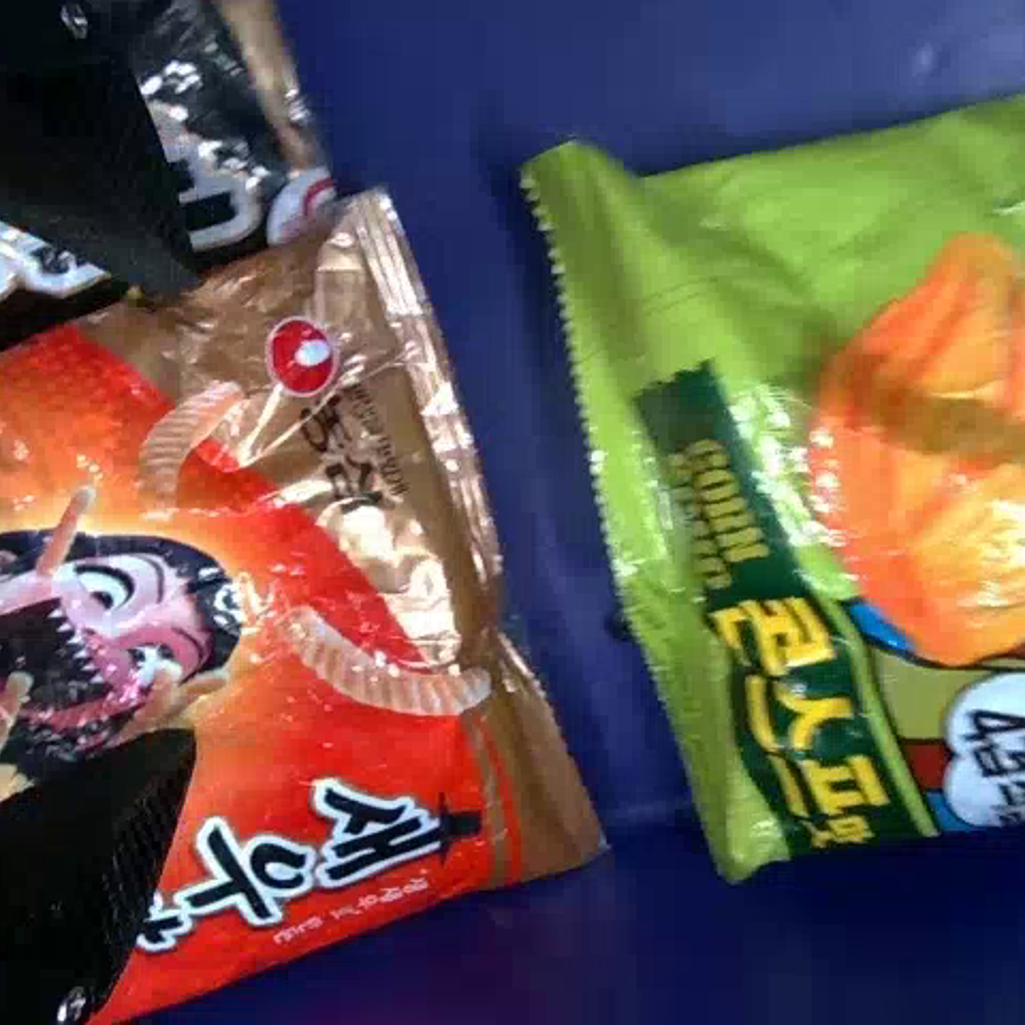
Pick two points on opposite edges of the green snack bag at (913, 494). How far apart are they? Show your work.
Real size ≈ 14.3 cm
Edge pixels: (864, 135), (960, 830)
Size in the image = sqrt((960 - 864)^2 + (830 - 135)^2) = 702 px
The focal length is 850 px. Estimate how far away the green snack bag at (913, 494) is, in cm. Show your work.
Depth = focal length * real size / size in the image = 850 * 14.3 / 702 = 17.3 cm
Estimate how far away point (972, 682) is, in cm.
15.5
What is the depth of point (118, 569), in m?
0.163
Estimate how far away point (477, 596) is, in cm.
17.9
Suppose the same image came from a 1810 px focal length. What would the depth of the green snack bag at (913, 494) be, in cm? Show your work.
Depth = focal length * real size / size in the image = 1810 * 14.3 / 702 = 36.9 cm
